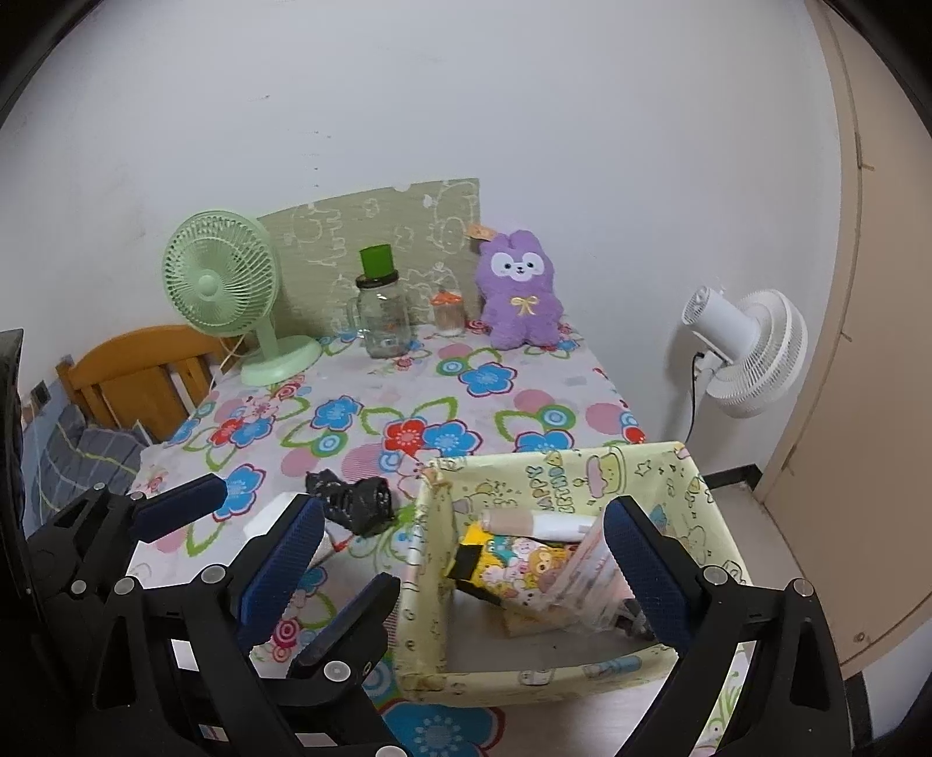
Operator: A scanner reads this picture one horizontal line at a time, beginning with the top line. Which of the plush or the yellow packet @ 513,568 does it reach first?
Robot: the plush
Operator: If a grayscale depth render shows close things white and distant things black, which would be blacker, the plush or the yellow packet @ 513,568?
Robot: the plush
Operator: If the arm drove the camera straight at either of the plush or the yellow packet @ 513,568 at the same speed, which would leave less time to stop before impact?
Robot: the yellow packet
